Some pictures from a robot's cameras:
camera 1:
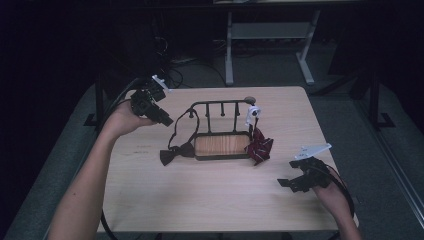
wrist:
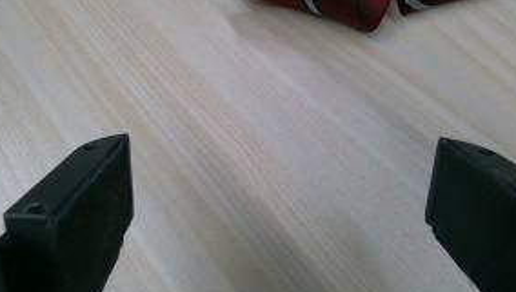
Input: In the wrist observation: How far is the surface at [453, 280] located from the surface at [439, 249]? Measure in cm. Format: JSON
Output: {"answer_cm": 1.0}
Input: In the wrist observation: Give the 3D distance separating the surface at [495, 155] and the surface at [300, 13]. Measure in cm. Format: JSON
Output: {"answer_cm": 10.9}
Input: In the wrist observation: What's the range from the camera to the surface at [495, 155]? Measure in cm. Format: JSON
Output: {"answer_cm": 8.5}
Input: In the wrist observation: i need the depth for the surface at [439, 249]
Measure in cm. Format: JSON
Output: {"answer_cm": 13.6}
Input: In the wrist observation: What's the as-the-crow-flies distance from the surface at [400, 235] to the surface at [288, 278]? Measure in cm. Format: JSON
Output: {"answer_cm": 4.1}
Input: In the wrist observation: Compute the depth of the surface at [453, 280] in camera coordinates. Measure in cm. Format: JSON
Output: {"answer_cm": 13.3}
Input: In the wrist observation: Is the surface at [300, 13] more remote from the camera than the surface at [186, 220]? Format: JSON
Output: {"answer": true}
